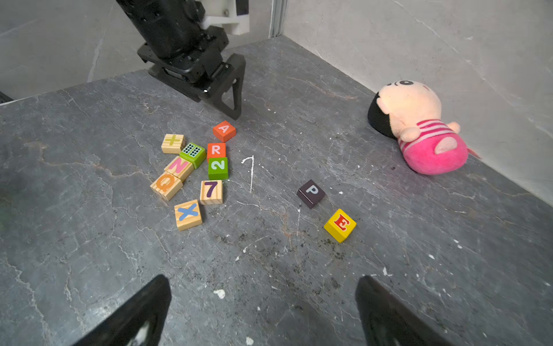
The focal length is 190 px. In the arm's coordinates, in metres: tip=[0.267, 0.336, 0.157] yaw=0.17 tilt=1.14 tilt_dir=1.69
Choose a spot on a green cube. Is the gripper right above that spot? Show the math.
Green cube: at (193, 153)
Spot straight below the gripper: (252, 313)
Error right in the picture ≈ -0.103 m
Error up in the picture ≈ 0.190 m
Picture right, in the arm's axes = (cos(yaw), sin(yaw)) = (cos(0.17), sin(0.17)) = (0.986, 0.169)
Picture up, in the arm's axes = (-sin(yaw), cos(yaw)) = (-0.169, 0.986)
Move = error right × picture right + error up × picture up = -0.103 × (0.986, 0.169) + 0.190 × (-0.169, 0.986) = (-0.134, 0.170) m
Goal = tip + move = (0.267, 0.336) + (-0.134, 0.170) = (0.133, 0.506) m
Length of the move = √((-0.134)² + 0.170²) = 0.216 m
Lined up (within 0.02 m)? 0.216 ≥ 0.02, so no
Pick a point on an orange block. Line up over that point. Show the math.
Orange block: at (223, 131)
Spot straight below the gripper: (252, 313)
Error right in the picture ≈ -0.065 m
Error up in the picture ≈ 0.244 m
Picture right, in the arm's axes = (cos(yaw), sin(yaw)) = (cos(0.17), sin(0.17)) = (0.986, 0.169)
Picture up, in the arm's axes = (-sin(yaw), cos(yaw)) = (-0.169, 0.986)
Move = error right × picture right + error up × picture up = -0.065 × (0.986, 0.169) + 0.244 × (-0.169, 0.986) = (-0.105, 0.230) m
Goal = tip + move = (0.267, 0.336) + (-0.105, 0.230) = (0.162, 0.566) m
Length of the move = √((-0.105)² + 0.230²) = 0.253 m
Already lined up (within 0.02 m)? 0.253 ≥ 0.02, so no
